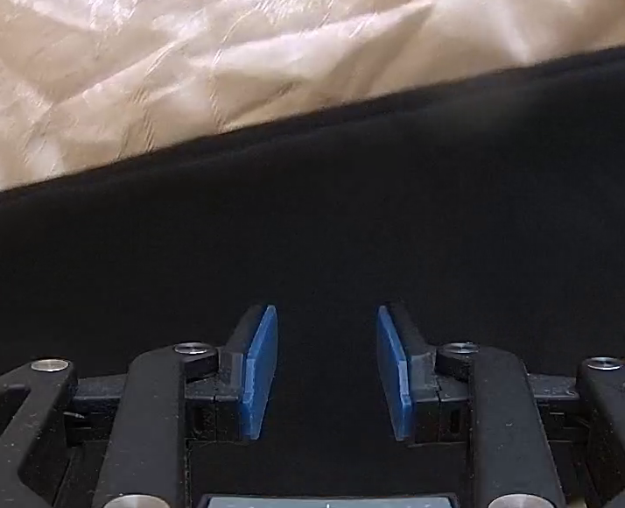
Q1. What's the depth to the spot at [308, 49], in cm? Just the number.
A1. 21.5

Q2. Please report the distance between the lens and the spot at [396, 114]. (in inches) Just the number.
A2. 8.0

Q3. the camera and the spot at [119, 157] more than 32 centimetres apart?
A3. No

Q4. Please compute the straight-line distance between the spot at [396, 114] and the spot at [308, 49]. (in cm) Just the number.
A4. 4.0

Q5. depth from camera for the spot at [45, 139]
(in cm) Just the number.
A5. 23.3

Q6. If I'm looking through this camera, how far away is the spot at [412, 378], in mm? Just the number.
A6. 107

